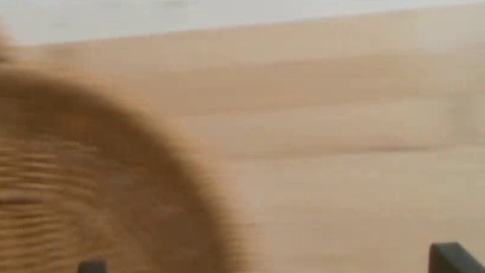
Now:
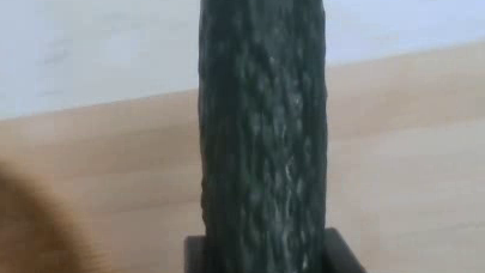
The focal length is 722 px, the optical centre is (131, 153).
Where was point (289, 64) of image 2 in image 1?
out of view
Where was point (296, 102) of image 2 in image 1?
out of view
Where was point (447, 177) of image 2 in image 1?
out of view
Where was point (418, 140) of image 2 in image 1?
out of view
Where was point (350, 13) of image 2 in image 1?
out of view
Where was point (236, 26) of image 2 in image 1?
out of view
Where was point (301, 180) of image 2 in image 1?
out of view
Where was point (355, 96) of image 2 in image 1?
out of view
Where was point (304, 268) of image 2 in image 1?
out of view
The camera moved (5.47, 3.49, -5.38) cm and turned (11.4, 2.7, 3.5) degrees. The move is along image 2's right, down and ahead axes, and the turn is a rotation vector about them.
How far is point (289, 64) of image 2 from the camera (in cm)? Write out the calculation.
In image 1: out of view, so can't triangulate
Estimated depth: about 16.3 cm
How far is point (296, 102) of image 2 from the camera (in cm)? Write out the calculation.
In image 1: out of view, so can't triangulate
Estimated depth: about 16.1 cm
